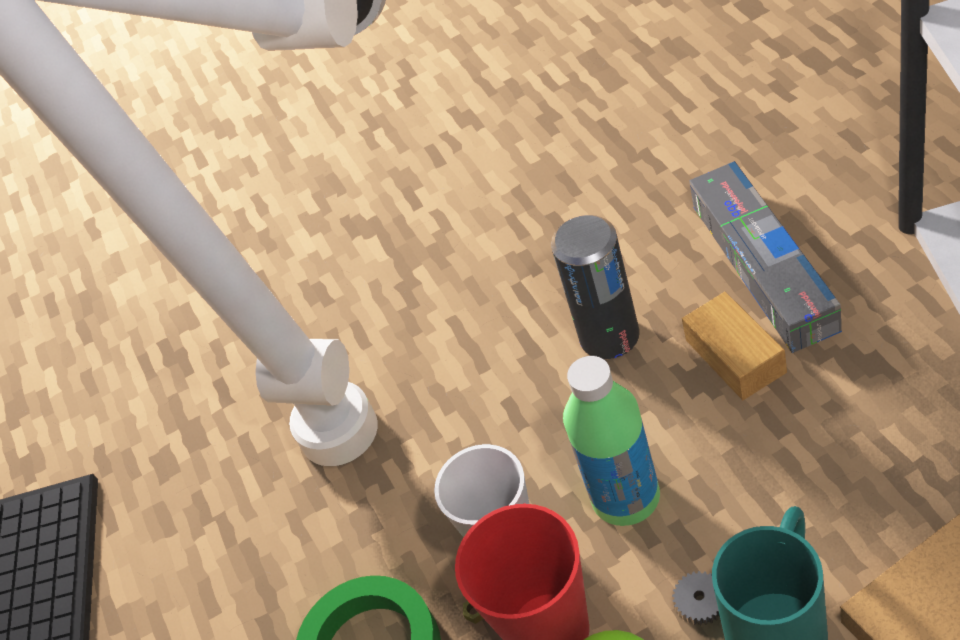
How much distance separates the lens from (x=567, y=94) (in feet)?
4.32

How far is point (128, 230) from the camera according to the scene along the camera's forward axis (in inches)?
53.24

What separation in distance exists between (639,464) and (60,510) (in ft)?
1.72

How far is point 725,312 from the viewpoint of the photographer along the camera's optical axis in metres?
1.05

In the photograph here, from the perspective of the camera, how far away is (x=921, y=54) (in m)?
0.94

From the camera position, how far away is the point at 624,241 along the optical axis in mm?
1170

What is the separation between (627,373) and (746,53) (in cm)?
41.0

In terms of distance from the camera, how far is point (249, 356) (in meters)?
1.20

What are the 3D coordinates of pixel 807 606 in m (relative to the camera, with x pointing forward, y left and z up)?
(0.805, -0.209, -0.183)

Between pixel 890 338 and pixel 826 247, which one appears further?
pixel 826 247

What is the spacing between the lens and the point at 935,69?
121.0 centimetres

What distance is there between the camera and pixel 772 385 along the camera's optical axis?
40.66 inches

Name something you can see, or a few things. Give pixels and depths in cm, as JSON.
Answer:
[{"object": "cup", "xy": [524, 574], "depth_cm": 94.0}, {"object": "block", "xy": [734, 345], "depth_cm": 102.6}]

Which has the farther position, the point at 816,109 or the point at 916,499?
the point at 816,109

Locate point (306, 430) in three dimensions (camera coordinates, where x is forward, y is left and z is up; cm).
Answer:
(107.7, 14.8, -9.4)

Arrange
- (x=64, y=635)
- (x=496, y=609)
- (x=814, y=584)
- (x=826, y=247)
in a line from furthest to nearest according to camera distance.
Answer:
1. (x=826, y=247)
2. (x=64, y=635)
3. (x=496, y=609)
4. (x=814, y=584)

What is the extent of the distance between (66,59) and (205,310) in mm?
558

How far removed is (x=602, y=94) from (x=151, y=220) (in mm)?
617
